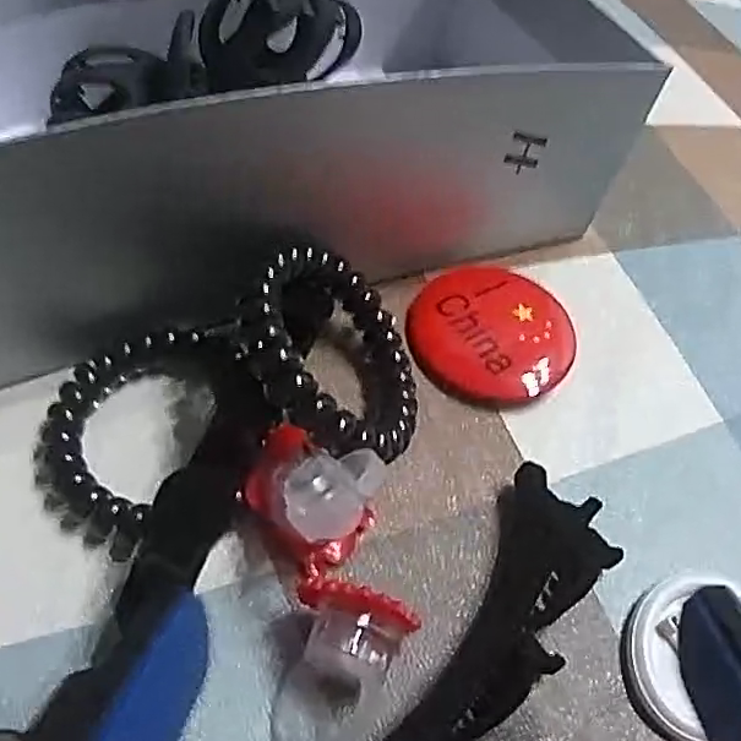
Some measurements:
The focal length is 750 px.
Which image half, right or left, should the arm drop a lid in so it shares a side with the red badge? right
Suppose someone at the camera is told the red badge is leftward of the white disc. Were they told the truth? yes
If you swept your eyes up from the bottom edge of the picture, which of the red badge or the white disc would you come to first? the white disc
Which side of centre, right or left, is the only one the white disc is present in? right
